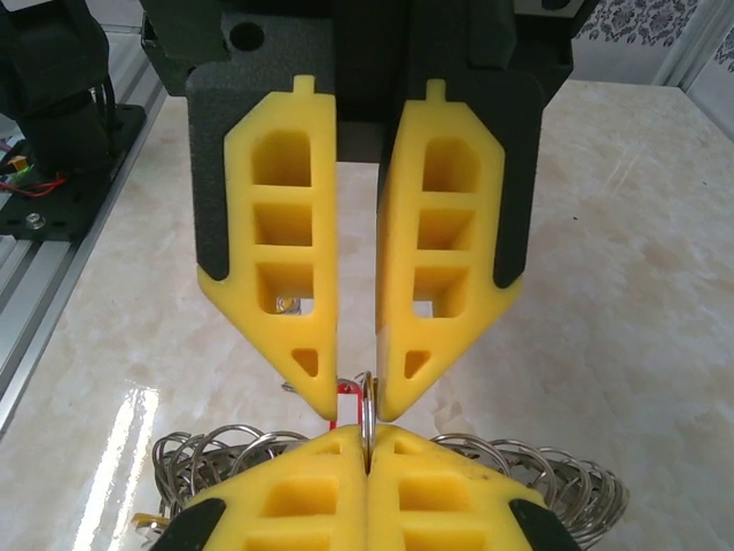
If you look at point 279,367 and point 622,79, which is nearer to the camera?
point 279,367

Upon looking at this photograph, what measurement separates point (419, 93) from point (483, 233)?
29 mm

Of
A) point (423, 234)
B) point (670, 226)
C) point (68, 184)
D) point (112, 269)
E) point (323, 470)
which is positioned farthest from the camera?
point (670, 226)

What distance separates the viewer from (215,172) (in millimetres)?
81

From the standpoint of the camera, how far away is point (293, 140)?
3.29 inches

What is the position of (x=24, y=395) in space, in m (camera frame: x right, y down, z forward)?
(-0.217, 0.073, 0.283)

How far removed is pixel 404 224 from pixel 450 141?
0.018 m

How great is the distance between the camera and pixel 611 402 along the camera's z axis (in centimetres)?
31.8

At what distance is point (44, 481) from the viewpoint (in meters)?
0.253

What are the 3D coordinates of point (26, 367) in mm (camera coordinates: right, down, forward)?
(-225, 58, 295)

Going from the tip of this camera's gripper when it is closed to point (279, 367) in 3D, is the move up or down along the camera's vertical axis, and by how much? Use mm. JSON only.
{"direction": "up", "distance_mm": 19}

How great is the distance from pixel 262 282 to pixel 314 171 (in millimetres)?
24

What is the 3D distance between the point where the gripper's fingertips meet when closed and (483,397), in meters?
0.237

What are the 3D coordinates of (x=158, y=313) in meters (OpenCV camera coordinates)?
(-0.153, 0.025, 0.330)

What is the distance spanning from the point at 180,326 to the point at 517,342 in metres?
0.251

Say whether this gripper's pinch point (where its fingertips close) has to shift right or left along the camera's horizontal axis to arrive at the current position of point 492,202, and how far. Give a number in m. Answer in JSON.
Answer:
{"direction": "right", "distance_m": 0.023}

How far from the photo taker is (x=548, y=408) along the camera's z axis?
0.311m

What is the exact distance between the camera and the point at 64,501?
0.247 m

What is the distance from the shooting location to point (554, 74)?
0.368ft

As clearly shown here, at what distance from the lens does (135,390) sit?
292 millimetres

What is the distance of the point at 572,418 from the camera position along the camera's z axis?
30.7 centimetres

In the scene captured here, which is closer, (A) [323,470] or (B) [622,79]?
(A) [323,470]

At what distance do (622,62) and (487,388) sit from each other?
63.6 centimetres

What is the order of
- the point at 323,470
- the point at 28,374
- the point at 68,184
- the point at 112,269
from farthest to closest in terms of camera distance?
the point at 68,184 → the point at 112,269 → the point at 28,374 → the point at 323,470

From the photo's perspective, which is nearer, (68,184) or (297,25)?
(297,25)

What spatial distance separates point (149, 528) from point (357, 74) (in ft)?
0.830

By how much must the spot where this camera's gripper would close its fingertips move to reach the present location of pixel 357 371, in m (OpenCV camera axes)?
(-0.008, 0.028, 0.222)
